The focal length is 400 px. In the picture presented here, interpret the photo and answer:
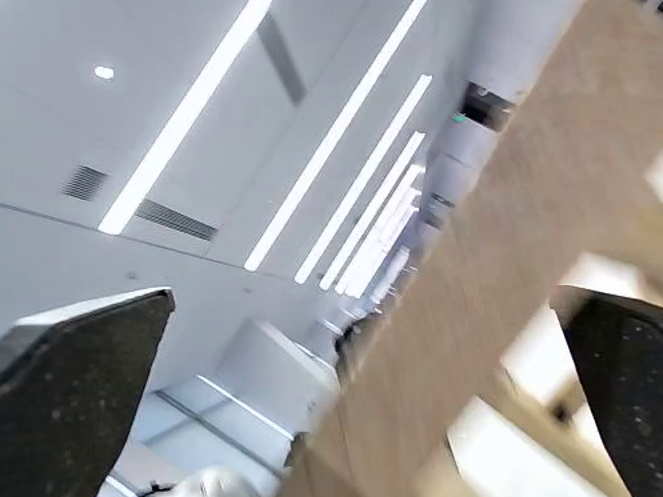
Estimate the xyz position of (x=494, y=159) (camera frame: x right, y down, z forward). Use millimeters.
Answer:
(34, -19, 85)

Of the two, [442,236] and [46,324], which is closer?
[46,324]

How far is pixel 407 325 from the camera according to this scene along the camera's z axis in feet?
0.290

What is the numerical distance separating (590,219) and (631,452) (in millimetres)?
44

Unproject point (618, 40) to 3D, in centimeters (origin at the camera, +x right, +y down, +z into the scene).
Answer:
(5.6, -4.0, 7.9)

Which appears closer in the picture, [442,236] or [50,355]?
[50,355]

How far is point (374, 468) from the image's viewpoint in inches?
3.48

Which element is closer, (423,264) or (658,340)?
(658,340)

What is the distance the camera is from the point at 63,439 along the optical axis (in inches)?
2.40

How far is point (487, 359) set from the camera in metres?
0.084

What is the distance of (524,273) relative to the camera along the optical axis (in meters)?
0.083

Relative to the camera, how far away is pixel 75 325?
0.218ft

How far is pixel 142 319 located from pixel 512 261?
7.9cm

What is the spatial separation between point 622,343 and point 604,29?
0.060 metres

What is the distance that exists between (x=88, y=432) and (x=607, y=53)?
0.117 metres

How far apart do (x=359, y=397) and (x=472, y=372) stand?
26 mm

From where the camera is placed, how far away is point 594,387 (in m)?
0.076

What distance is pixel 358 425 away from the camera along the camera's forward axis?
3.53 inches

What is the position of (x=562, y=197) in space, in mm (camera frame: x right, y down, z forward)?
(48, -10, 82)

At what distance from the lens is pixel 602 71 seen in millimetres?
80
